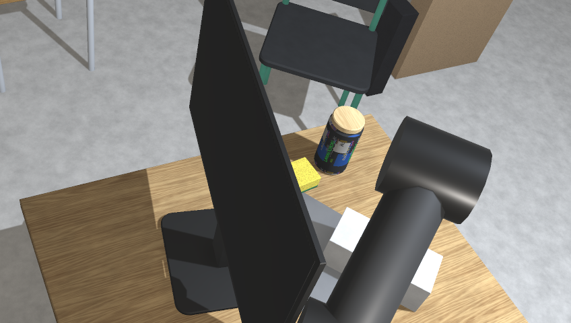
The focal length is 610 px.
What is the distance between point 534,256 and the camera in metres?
2.578

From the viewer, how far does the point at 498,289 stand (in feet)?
4.196

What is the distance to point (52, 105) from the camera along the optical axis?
252.7 centimetres

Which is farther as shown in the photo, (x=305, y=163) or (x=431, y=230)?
(x=305, y=163)

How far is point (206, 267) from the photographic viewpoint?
115.0 cm

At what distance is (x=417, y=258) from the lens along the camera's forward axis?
2.502 feet

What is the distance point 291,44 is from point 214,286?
4.751ft

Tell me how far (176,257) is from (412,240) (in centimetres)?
54.3

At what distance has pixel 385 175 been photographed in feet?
2.525

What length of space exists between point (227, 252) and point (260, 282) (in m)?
0.179

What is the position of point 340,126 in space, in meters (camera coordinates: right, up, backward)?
(0.114, 0.072, -1.271)

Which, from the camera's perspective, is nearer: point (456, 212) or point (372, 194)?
point (456, 212)

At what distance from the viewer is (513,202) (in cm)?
275.2

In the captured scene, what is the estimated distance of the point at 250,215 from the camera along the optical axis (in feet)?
2.908

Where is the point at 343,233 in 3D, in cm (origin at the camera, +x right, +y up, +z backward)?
(11.2, -13.9, -118.4)

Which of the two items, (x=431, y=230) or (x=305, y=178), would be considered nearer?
(x=431, y=230)

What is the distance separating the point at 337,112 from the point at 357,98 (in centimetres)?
107.7

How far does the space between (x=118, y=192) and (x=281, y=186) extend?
58.2 centimetres

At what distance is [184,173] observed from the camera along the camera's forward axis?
1.294 meters

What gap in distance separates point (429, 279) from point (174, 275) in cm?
47.9

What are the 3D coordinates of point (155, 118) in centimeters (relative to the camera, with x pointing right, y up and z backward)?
(-55.3, 18.2, -260.5)
